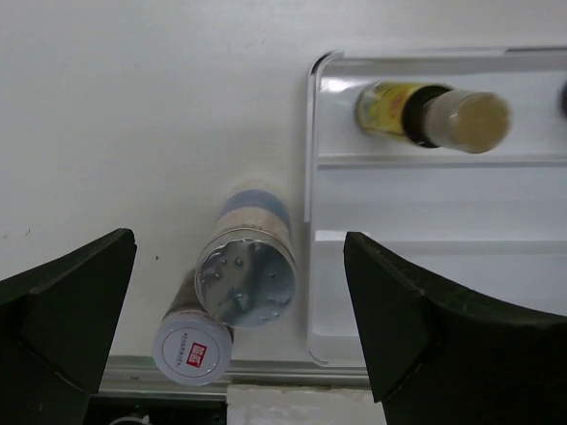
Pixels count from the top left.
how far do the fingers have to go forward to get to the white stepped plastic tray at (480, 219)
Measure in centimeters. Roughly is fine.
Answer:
12
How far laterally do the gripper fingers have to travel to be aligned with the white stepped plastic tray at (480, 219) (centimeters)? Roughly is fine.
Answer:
right: 21
